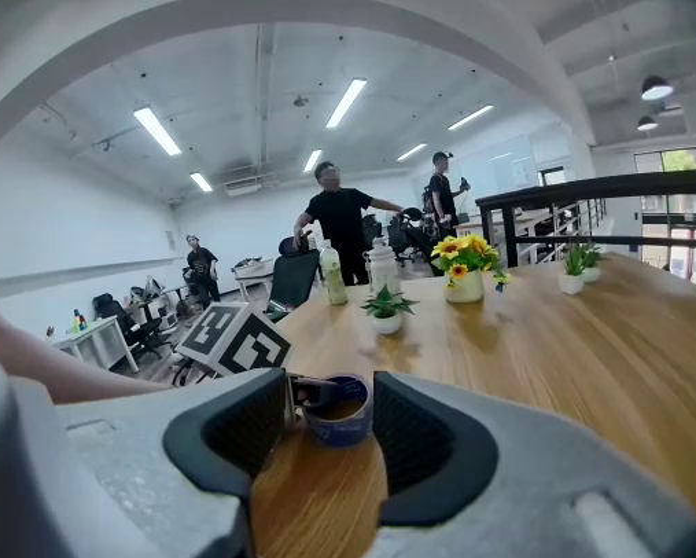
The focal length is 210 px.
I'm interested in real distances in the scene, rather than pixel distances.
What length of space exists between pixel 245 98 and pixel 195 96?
752mm

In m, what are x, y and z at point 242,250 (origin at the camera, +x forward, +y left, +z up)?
(5.177, 2.842, 0.755)

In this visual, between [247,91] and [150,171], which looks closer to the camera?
[247,91]

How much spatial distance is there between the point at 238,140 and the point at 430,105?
4040 mm

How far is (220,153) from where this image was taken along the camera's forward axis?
140.41 inches

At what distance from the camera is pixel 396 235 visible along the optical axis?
13.171 feet

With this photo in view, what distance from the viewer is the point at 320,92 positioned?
2756mm

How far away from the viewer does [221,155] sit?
368.9cm

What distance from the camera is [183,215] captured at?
4.776m

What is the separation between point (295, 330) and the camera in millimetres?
558

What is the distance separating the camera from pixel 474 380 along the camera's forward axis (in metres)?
0.262

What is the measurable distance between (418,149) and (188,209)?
6590 mm

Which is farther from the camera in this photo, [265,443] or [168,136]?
[168,136]

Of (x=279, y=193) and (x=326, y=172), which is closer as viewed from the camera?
(x=326, y=172)

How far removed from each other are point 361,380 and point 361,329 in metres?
0.234

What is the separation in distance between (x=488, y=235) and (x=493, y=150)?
455.6 centimetres

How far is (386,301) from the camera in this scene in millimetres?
440

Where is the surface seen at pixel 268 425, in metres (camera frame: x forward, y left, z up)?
(0.079, 0.035, -0.066)

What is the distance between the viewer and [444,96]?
10.488ft

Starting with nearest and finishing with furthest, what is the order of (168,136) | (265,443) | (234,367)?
(265,443) < (234,367) < (168,136)

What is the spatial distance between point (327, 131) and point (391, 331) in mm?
4892

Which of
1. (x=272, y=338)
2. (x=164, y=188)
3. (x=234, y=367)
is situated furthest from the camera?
(x=164, y=188)

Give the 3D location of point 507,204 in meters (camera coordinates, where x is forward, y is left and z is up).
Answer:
(0.877, -0.798, 0.365)
